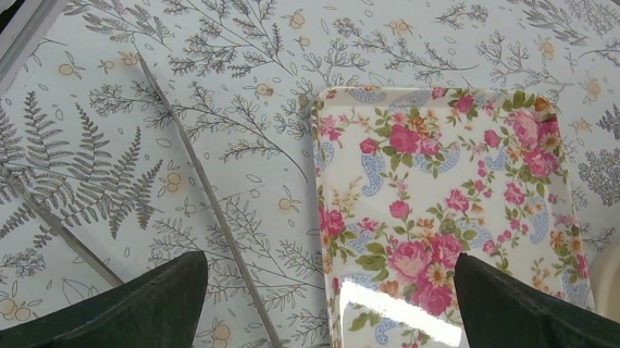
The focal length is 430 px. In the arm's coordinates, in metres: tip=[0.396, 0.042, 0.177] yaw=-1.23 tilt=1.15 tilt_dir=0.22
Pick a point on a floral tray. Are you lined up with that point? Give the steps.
Floral tray: at (432, 175)
Where the gripper would land, going straight down: (277, 293)
Offset right in the picture ≈ 0.117 m
Offset up in the picture ≈ 0.093 m
Picture right, in the arm's axes = (cos(yaw), sin(yaw)) = (cos(-1.23), sin(-1.23)) = (0.334, -0.942)
Picture up, in the arm's axes = (-sin(yaw), cos(yaw)) = (0.942, 0.334)
Move = offset right × picture right + offset up × picture up = 0.117 × (0.334, -0.942) + 0.093 × (0.942, 0.334) = (0.127, -0.079) m
New position = tip + move = (0.396, 0.042) + (0.127, -0.079) = (0.523, -0.037) m
Length of the move = √(0.127² + (-0.079)²) = 0.150 m
Lined up (within 0.02 m)? 0.150 ≥ 0.02, so no
